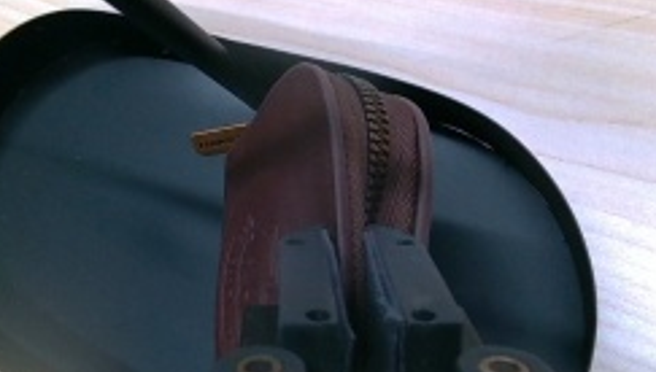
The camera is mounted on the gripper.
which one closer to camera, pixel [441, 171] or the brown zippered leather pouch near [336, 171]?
brown zippered leather pouch near [336, 171]
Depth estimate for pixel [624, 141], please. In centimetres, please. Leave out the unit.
19.1
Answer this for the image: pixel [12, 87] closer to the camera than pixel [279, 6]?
no
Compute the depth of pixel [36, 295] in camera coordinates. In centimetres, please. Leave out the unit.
25.9
